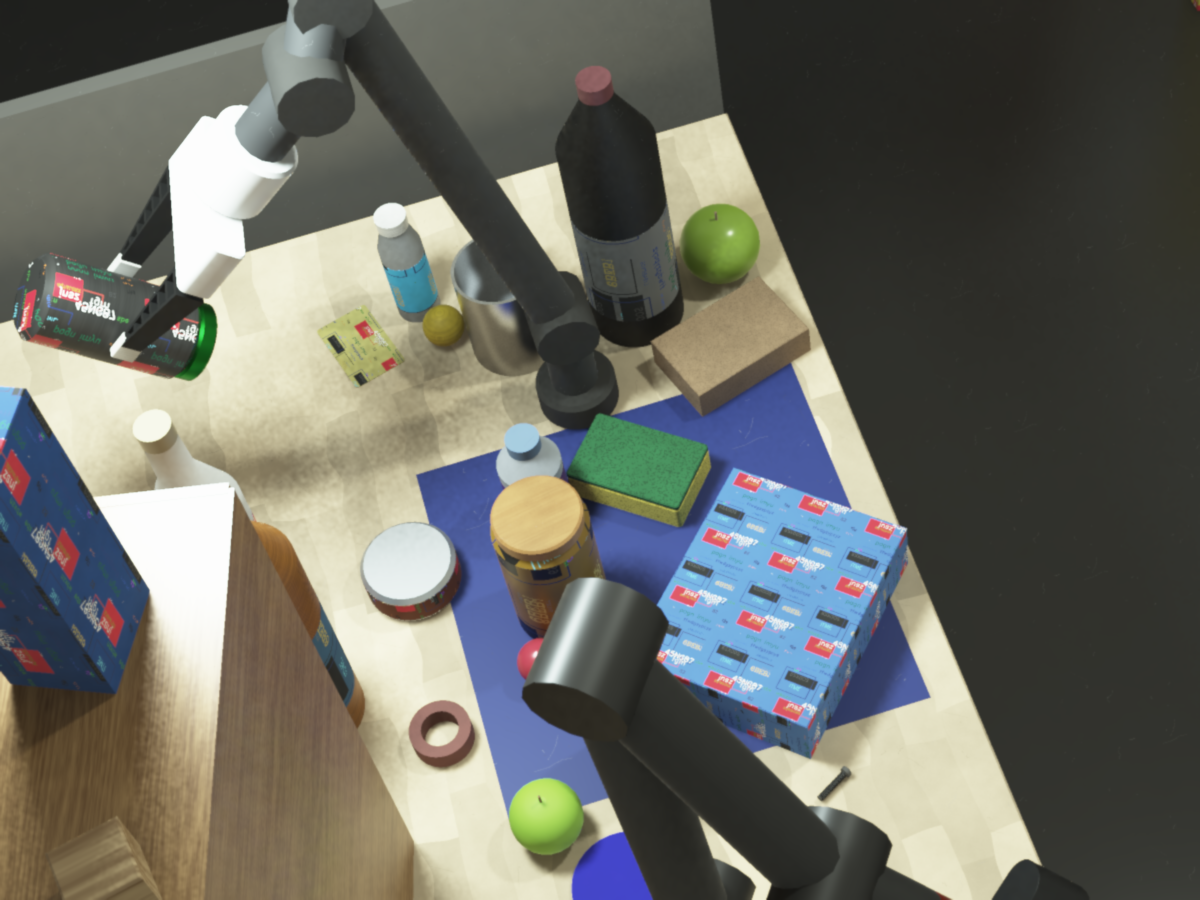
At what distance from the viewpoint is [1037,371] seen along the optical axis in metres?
2.905

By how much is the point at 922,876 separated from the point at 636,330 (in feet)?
1.908

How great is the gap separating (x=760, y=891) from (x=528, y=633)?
304 mm

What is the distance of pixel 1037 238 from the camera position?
3038 mm

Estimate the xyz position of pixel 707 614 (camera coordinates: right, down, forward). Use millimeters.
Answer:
(88, 135, 1708)

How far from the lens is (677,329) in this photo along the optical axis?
1.909 meters

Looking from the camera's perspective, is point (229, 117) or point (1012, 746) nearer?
point (229, 117)

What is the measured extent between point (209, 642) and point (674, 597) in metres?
0.593

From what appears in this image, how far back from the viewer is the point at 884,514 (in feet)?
5.930

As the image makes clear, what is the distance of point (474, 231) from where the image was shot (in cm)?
167.9

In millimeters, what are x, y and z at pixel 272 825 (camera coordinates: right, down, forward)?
(-200, 229, 1266)

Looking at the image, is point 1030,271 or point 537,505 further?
point 1030,271

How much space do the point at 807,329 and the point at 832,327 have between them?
111.9 cm

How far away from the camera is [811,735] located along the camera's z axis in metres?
1.660

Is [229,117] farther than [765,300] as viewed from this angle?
No

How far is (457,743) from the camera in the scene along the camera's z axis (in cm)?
171.6

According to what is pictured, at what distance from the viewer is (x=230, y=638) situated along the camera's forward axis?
1.219 metres
